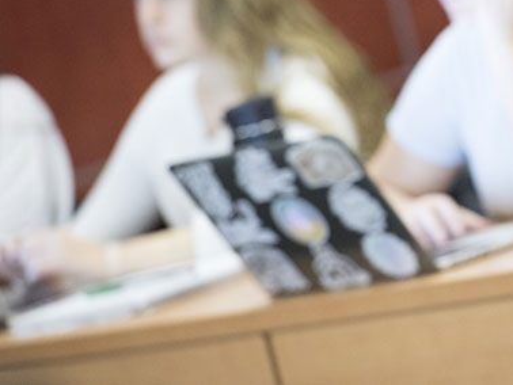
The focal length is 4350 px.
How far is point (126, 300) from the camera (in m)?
4.430
